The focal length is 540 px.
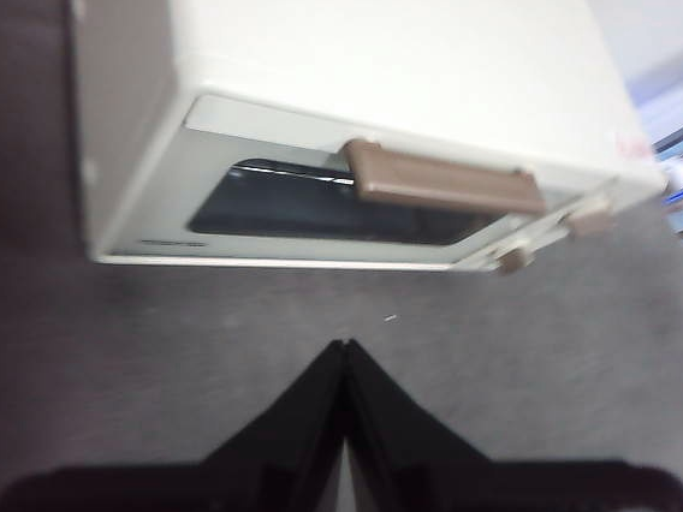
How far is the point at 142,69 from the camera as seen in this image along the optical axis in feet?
0.726

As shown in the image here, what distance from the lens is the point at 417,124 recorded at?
258 millimetres

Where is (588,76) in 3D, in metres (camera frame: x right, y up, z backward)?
(0.176, 0.128, -0.389)

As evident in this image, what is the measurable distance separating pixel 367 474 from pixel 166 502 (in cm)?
4.9

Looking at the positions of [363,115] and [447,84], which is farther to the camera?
[447,84]

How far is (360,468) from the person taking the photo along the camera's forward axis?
0.341ft

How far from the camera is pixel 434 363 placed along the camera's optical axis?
18.97 inches

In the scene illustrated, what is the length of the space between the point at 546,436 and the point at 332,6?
0.441m

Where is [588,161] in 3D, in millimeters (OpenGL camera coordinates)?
(153, 59, -338)

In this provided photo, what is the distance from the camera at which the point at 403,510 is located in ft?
0.219

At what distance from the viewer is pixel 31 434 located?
0.983 ft

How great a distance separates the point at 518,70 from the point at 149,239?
0.802ft

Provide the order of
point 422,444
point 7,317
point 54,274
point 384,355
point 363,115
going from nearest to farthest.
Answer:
point 422,444 < point 363,115 < point 7,317 < point 54,274 < point 384,355

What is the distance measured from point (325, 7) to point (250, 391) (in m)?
0.249

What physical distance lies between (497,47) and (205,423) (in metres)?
0.297

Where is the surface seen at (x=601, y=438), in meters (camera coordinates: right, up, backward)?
(0.268, -0.188, -0.567)

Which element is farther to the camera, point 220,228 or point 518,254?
point 518,254

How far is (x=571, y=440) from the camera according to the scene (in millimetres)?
540

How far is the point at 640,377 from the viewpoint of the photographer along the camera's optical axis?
65.0 cm

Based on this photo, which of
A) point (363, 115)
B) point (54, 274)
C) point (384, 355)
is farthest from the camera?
point (384, 355)

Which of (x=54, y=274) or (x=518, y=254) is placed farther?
(x=518, y=254)

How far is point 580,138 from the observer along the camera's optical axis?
1.126 ft

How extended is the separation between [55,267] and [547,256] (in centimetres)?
52.2
